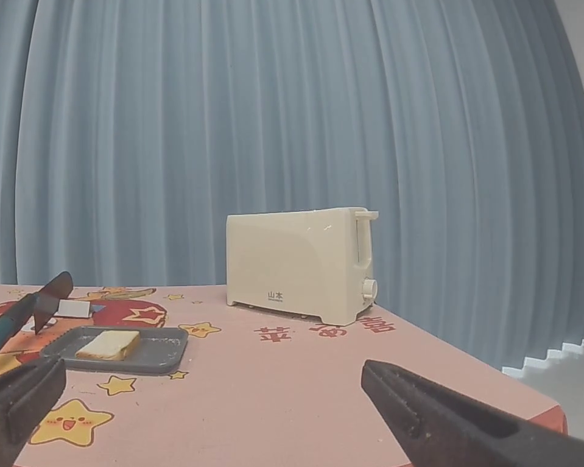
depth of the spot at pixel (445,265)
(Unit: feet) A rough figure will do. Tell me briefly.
The camera is 5 feet from the spot at pixel (445,265).
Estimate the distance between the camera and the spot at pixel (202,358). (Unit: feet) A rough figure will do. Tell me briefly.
1 foot from the camera.
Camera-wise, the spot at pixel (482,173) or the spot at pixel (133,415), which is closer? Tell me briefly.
Should be the spot at pixel (133,415).
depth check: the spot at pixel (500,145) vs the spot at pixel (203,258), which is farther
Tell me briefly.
The spot at pixel (500,145) is further.
